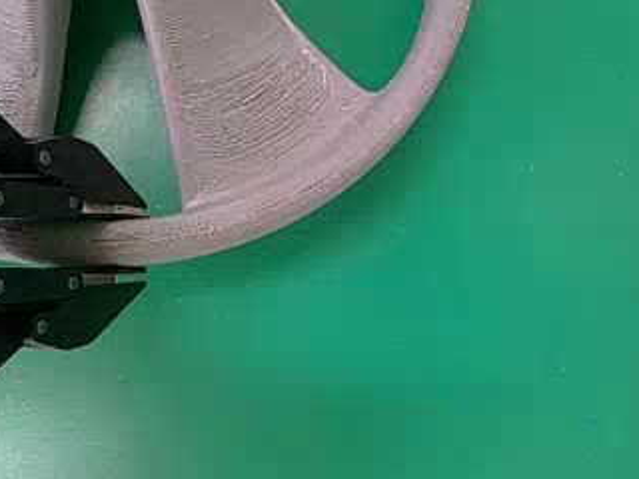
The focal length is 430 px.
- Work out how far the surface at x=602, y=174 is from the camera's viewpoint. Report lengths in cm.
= 25.3
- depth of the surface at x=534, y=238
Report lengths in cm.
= 24.5
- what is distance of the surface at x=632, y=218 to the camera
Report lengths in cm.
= 25.8
